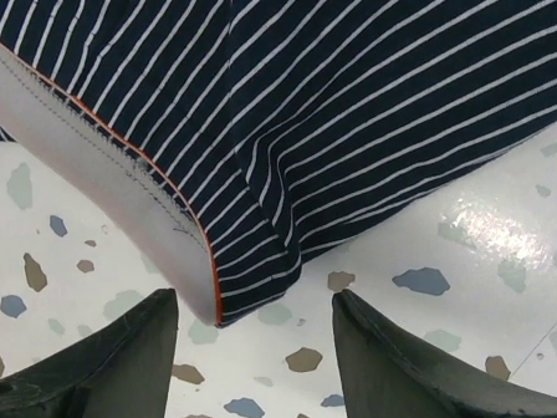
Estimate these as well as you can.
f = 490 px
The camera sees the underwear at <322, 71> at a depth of 14 cm.
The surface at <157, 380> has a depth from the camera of 12 cm.
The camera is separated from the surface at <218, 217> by 17 cm.
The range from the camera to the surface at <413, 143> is 15 cm.
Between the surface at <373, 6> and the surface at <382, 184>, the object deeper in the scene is the surface at <382, 184>.
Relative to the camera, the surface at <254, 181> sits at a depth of 15 cm.
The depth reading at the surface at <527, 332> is 18 cm.
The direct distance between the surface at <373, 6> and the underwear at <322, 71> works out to 2 cm.
